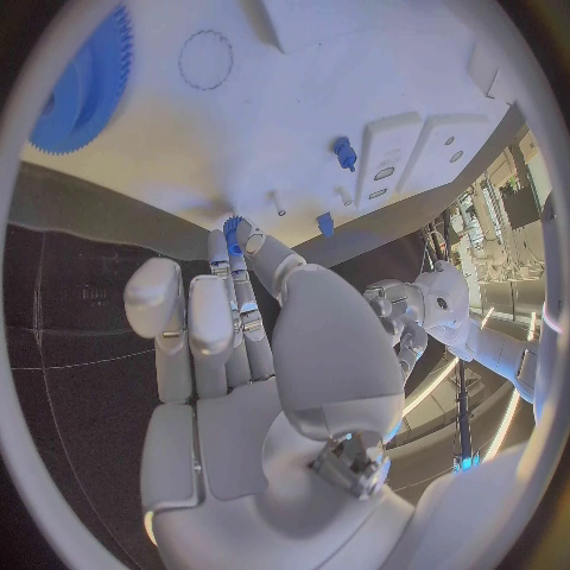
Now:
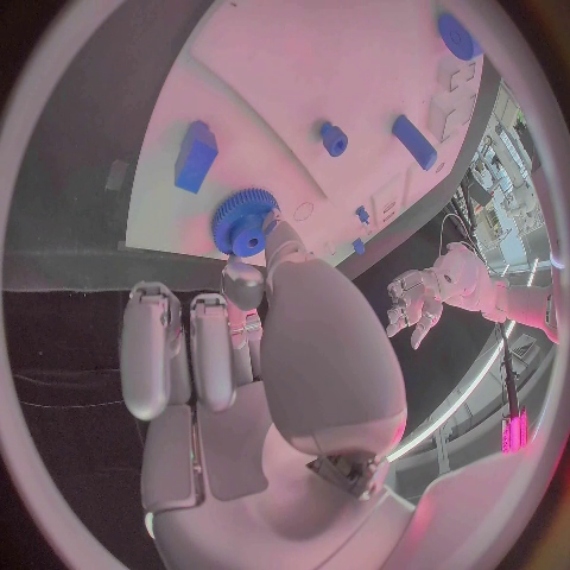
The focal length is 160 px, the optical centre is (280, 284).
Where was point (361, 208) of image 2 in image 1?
[345, 141]
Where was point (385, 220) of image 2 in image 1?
[371, 196]
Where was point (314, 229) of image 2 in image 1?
[243, 142]
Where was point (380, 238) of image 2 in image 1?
[354, 228]
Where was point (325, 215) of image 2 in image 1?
[270, 111]
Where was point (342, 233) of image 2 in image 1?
[303, 185]
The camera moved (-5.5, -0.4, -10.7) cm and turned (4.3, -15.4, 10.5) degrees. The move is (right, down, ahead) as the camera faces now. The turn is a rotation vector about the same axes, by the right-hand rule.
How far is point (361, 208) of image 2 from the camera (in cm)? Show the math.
Same point in image 1: (345, 141)
Lens distortion: too large to triangulate
Depth by eye ≈ 19.5 cm
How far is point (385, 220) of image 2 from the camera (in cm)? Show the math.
Same point in image 1: (371, 196)
Lens distortion: too large to triangulate
Depth by eye ≈ 25.1 cm
